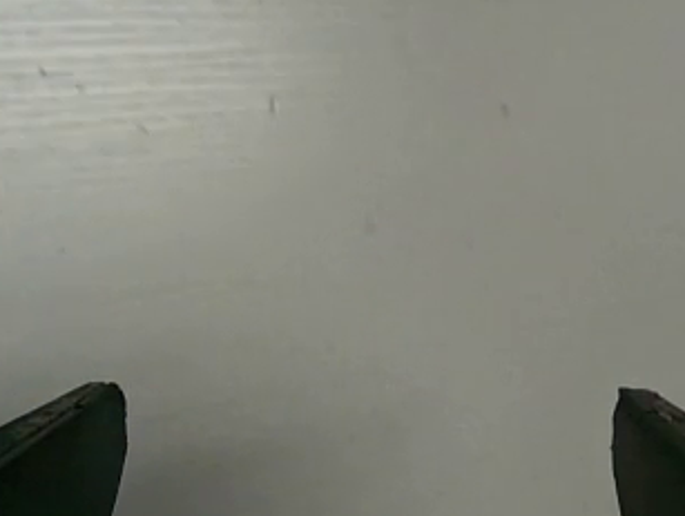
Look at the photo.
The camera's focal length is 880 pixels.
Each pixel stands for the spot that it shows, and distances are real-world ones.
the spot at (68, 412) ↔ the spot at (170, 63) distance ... 183 mm
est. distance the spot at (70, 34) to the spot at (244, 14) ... 56 mm
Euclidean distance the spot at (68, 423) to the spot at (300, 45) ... 204 mm
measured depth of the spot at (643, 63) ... 355 mm
